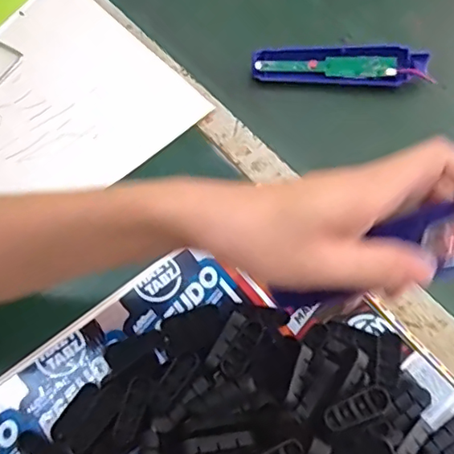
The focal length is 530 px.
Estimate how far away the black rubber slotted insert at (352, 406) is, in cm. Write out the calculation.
Opposite edges: (324, 424), (390, 394)
Physical span ~ 4.8 cm
Apparent span = sqrt((390 - 324)**2 + (424 - 394)**2) = 72 px
Distance from the camera = focal length * physical span / apparent span = 530 * 4.8 / 72 = 35.3 cm
